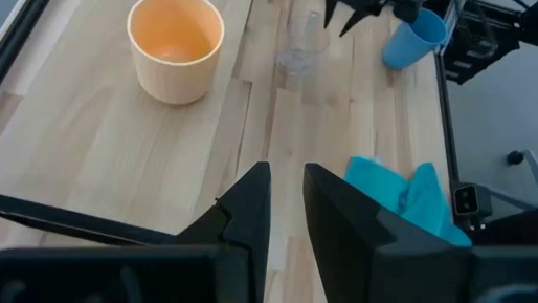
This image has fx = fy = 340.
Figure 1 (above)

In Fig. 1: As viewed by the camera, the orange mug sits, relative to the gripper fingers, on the left.
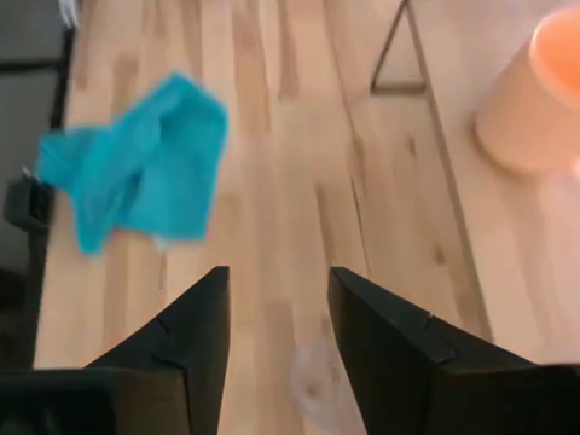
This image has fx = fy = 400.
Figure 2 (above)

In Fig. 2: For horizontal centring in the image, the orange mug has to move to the left.
